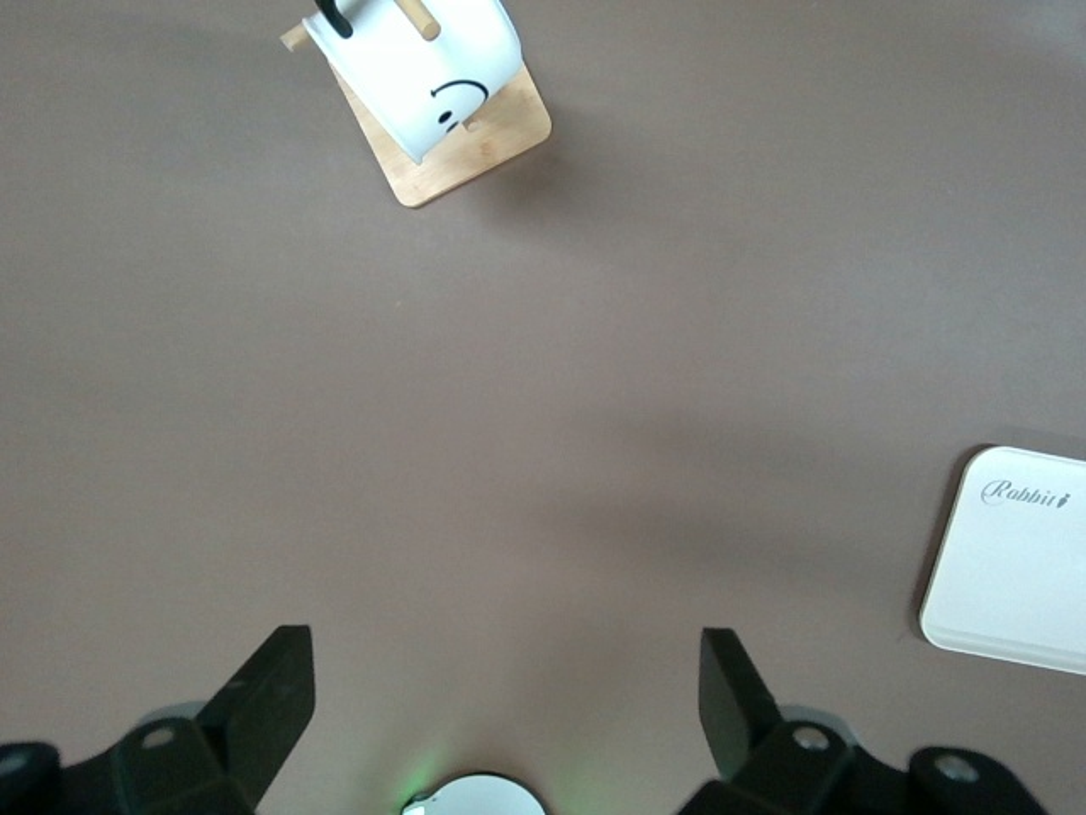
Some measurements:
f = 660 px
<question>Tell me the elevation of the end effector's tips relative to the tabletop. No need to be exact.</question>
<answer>50 cm</answer>
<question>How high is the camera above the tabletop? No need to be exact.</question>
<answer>65 cm</answer>
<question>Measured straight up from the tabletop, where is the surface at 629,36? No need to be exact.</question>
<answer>0 cm</answer>
